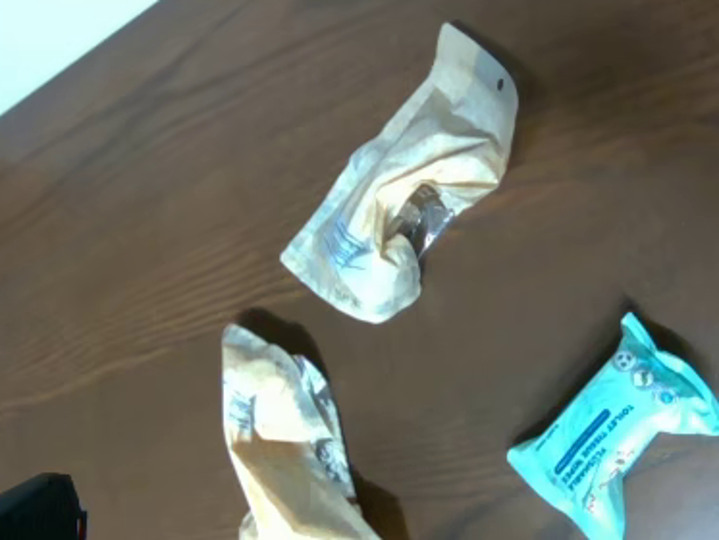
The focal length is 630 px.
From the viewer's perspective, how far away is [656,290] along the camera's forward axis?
38.8 cm

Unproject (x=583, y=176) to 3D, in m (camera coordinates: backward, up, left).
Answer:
(-0.420, 0.063, -0.151)

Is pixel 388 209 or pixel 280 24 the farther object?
pixel 280 24

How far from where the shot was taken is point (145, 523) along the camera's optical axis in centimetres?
56.7

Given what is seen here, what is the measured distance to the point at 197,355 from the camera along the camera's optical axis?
0.56 metres

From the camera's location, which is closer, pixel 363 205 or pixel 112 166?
pixel 363 205

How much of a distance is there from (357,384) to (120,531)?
29.0 centimetres

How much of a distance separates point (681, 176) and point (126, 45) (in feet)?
1.82

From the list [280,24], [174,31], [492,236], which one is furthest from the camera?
[174,31]

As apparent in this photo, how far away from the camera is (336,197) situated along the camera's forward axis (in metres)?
0.50

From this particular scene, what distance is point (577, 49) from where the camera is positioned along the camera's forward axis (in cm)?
43.4

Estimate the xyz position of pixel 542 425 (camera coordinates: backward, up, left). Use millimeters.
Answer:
(-410, -103, -122)

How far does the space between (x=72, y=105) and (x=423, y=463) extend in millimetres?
544

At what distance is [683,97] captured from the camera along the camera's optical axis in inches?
15.58

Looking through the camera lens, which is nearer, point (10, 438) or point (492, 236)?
point (492, 236)

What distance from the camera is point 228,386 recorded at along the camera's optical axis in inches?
18.19

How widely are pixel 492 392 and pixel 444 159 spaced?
0.16 meters

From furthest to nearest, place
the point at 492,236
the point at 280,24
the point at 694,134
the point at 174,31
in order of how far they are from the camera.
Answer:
the point at 174,31
the point at 280,24
the point at 492,236
the point at 694,134

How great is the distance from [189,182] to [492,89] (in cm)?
30.5

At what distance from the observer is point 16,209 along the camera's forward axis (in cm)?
72.6

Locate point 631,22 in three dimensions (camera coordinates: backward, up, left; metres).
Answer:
(-0.419, 0.166, -0.183)

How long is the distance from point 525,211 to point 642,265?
86mm

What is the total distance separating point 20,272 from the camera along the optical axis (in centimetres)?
70.6
